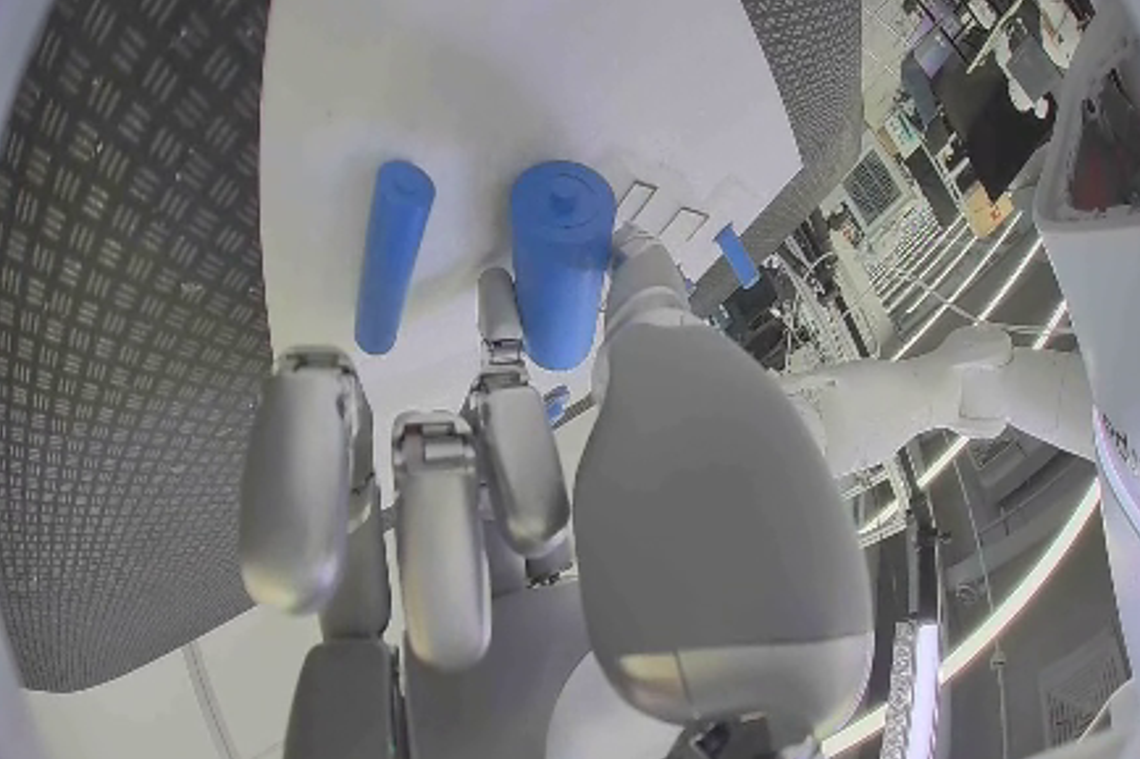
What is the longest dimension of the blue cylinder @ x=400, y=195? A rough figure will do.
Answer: about 50 millimeters
